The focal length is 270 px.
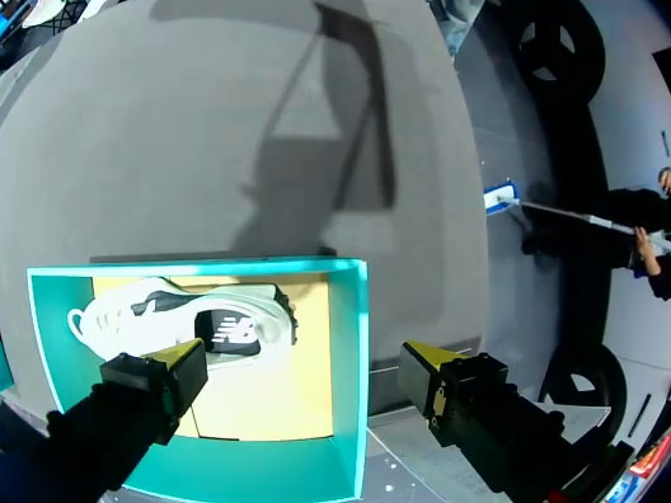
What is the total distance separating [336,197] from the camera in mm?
360

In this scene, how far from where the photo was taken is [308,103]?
350 mm

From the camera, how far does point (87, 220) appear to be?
27.8 cm

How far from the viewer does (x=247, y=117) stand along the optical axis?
33.2 centimetres

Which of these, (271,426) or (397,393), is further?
(397,393)

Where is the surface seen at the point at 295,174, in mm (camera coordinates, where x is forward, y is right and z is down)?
(348, -53, -103)

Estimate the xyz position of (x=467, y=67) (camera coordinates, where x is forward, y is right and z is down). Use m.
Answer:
(1.351, 0.922, -1.231)

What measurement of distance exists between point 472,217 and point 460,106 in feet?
0.70

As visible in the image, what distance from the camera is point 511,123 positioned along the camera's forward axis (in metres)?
1.42

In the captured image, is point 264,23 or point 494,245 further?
point 494,245

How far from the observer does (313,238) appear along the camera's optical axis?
35.3 centimetres

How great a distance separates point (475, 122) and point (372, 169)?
142.9 cm

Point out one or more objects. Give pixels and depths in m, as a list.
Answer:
- white shoe (177,324): 0.221 m

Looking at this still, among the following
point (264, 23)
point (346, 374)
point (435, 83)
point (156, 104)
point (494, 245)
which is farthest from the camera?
point (494, 245)

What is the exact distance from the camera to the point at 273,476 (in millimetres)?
253

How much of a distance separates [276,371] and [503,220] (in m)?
1.55

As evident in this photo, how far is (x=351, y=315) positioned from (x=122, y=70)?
546 mm

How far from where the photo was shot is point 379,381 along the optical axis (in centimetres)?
37.4
